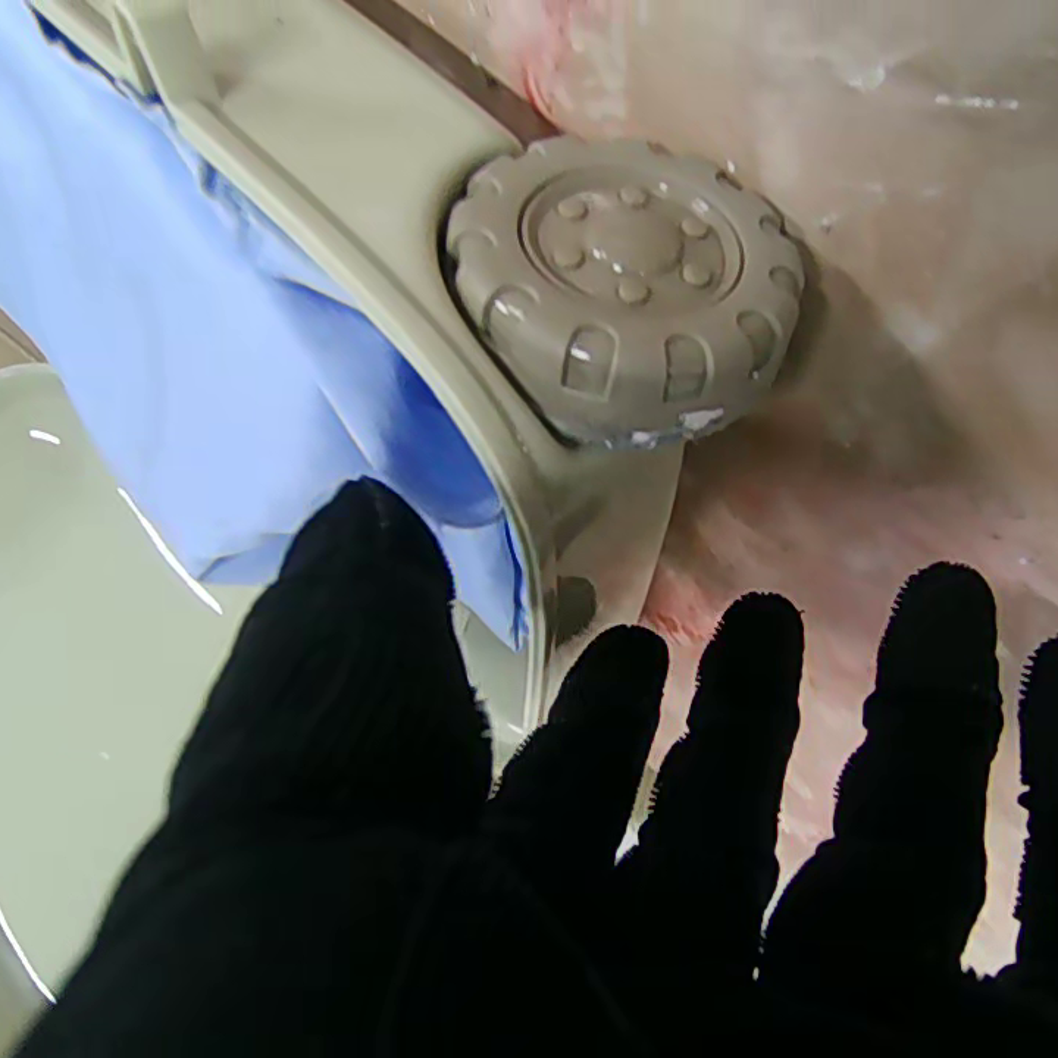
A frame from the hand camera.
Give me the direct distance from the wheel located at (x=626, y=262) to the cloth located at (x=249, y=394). 7.0 cm
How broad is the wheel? 5.3 cm
